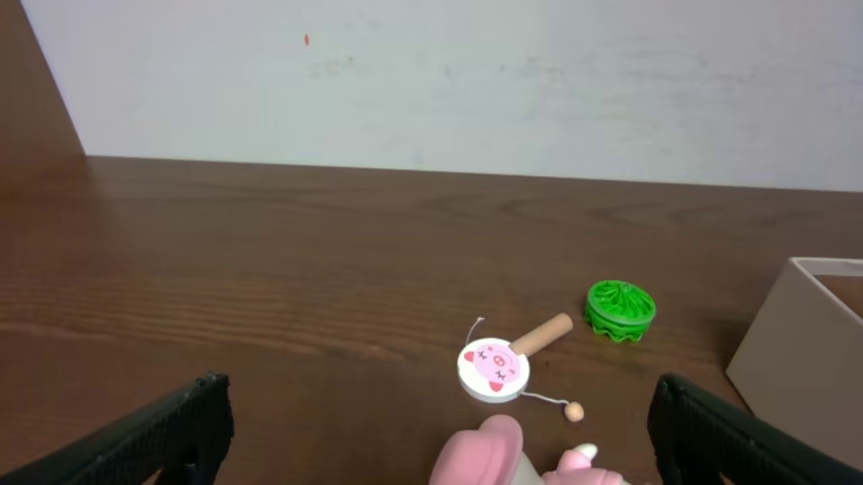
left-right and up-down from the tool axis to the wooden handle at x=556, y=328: right by 9 centimeters, then down by 13 centimeters
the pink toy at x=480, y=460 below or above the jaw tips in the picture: below
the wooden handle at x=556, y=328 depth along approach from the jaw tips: 20 centimeters
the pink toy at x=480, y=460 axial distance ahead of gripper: 7 centimeters
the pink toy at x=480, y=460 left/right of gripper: right
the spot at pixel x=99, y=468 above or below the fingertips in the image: below
